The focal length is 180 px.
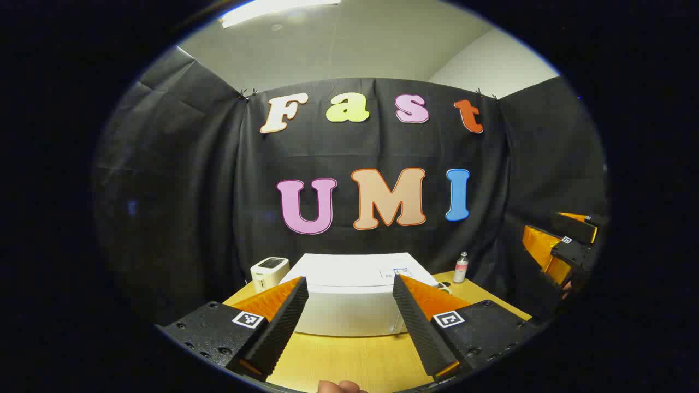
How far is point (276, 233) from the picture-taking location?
0.782 m

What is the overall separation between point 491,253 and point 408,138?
2.611ft

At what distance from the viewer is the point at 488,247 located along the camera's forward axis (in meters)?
0.664

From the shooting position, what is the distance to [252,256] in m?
0.771

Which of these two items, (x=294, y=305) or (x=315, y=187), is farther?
(x=315, y=187)

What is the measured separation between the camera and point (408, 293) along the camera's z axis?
105mm

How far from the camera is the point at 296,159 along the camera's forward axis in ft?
2.544

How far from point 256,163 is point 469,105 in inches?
52.25

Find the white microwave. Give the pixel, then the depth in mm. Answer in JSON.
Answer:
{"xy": [349, 305], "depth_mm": 344}

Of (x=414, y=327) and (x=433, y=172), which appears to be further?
(x=433, y=172)

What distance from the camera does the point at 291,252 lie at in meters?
0.779

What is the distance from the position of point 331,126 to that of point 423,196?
0.579m

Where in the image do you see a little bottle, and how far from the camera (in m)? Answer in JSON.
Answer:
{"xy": [461, 266], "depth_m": 0.592}

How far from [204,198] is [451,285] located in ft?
3.996

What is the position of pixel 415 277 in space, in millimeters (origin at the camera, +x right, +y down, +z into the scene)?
(165, 216, 379)

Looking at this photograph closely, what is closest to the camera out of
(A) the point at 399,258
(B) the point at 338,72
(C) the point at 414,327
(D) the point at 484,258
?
(C) the point at 414,327

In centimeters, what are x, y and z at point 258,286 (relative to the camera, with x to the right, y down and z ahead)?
(-36.2, 38.1, 53.9)

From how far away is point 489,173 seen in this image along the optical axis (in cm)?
69.4

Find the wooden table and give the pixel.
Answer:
(349,360)

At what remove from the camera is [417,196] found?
751 millimetres
